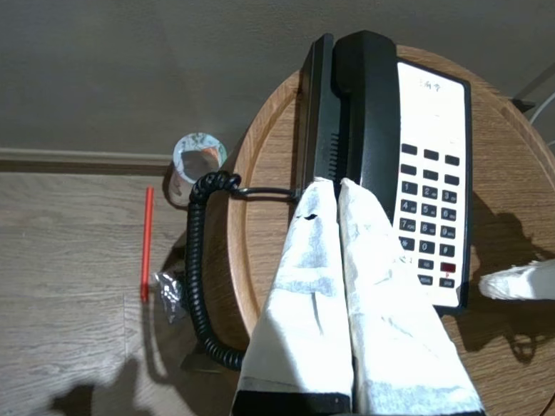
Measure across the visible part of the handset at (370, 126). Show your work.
True size ≈ 4.4 cm
Edge pixels: (340, 128), (399, 125)
Apparent size = √((399 − 340)² + (128 − 125)²) = 59 px
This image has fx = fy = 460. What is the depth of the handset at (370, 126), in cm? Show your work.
Distance from the camera = focal length × true size / apparent size = 460 × 4.4 / 59 = 34.3 cm
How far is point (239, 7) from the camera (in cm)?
51.4
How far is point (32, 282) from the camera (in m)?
0.843
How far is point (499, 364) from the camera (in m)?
0.419
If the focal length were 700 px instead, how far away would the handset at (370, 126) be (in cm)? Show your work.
Distance from the camera = focal length × true size / apparent size = 700 × 4.4 / 59 = 52.2 cm
